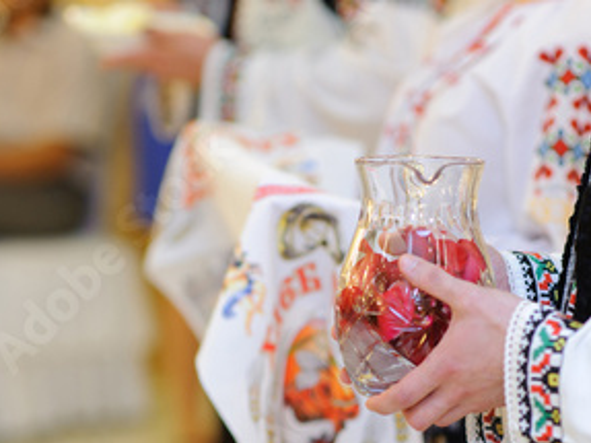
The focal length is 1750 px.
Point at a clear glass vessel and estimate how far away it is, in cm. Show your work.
Location: (377, 248)
Edges: (363, 394), (437, 157)
Span in the image = √((437 − 363)² + (394 − 157)²) = 248 px
True span ≈ 18.0 cm
Distance = focal length × true span / span in the image = 1750 × 18.0 / 248 = 127.0 cm
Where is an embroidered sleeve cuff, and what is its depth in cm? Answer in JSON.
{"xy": [538, 415], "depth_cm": 119.3}
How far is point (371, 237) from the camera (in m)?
1.279
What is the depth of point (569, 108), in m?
1.621
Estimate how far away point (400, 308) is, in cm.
123.7
